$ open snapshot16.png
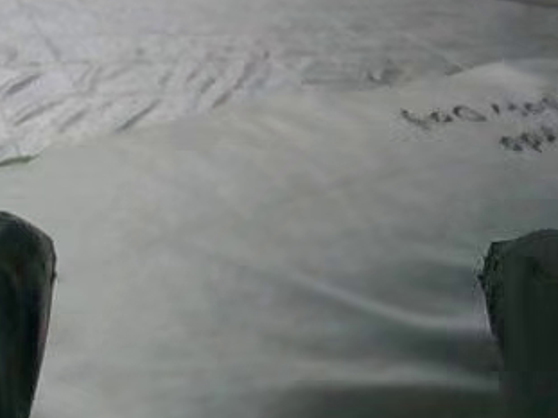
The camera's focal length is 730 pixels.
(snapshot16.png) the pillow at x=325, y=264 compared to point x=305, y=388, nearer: point x=305, y=388
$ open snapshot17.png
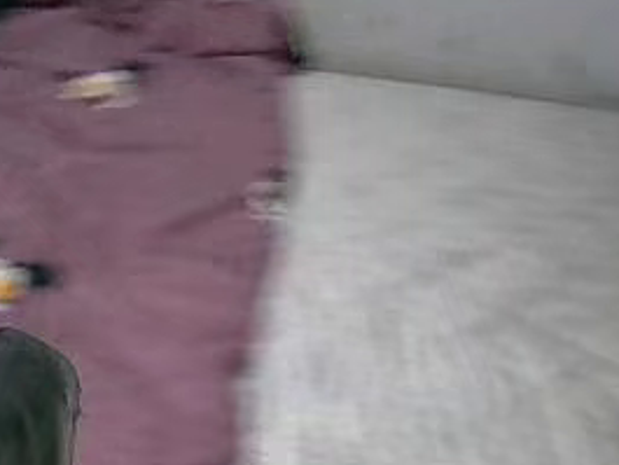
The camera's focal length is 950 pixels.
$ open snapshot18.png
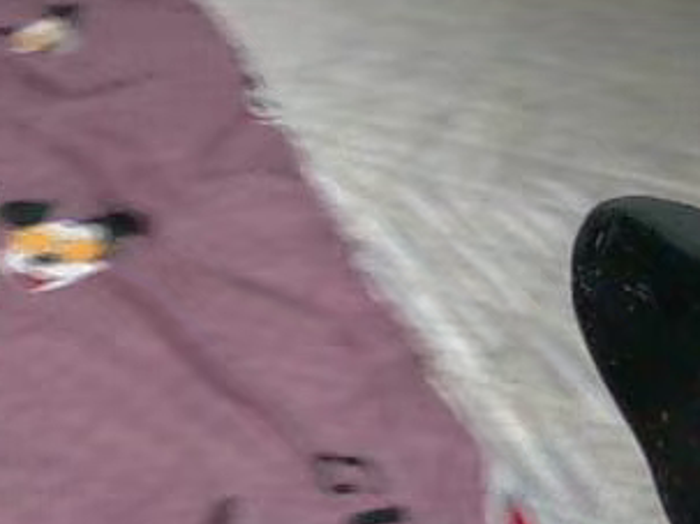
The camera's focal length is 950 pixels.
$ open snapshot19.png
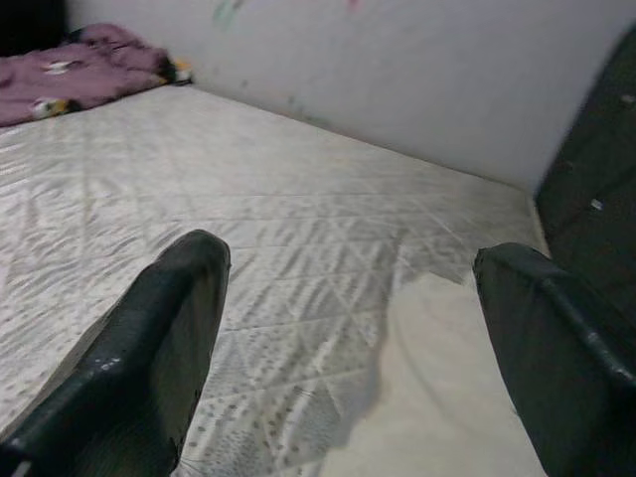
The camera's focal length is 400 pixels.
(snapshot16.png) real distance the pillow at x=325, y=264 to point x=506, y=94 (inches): 10.7
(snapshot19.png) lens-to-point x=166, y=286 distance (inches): 2.7
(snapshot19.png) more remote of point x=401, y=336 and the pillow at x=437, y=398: point x=401, y=336
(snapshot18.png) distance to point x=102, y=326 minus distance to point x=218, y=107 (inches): -11.4
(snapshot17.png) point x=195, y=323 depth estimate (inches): 29.4
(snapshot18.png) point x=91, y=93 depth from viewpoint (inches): 37.9
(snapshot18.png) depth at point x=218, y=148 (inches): 35.0
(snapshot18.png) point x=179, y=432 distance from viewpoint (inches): 23.2
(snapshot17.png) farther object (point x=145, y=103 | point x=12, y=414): point x=145, y=103
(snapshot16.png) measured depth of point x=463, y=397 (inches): 14.0
